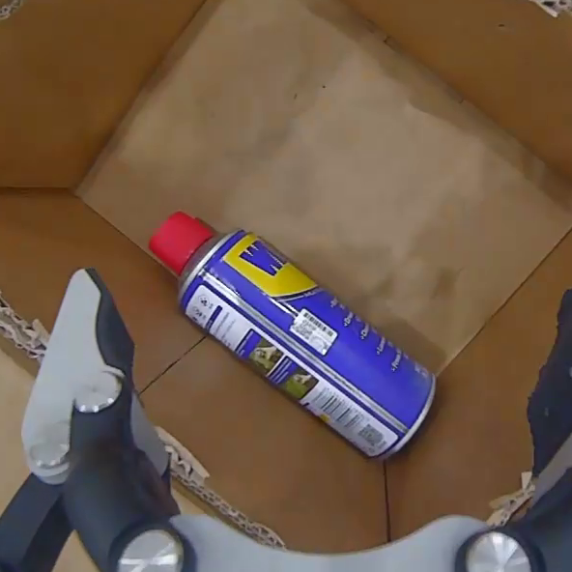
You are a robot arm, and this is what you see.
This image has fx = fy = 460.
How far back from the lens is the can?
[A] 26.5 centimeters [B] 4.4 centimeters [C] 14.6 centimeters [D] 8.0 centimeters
[A]
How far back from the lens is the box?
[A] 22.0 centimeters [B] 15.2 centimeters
[B]
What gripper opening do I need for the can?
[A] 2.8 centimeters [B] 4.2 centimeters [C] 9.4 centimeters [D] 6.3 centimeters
[D]
